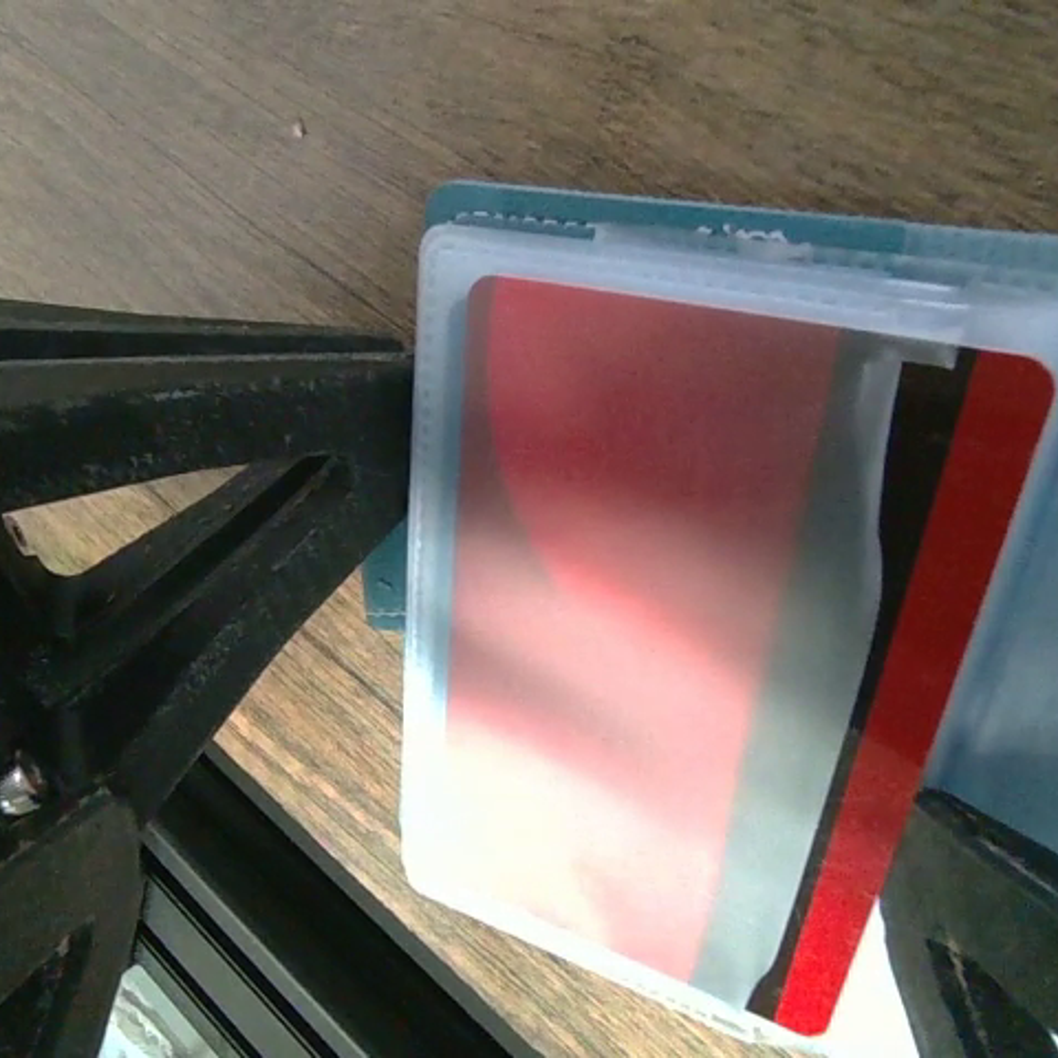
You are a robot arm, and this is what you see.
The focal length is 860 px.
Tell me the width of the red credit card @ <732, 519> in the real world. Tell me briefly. The red credit card @ <732, 519> is roughly 0.054 meters across.
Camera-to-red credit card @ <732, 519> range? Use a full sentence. The image puts the red credit card @ <732, 519> at a depth of 0.086 meters.
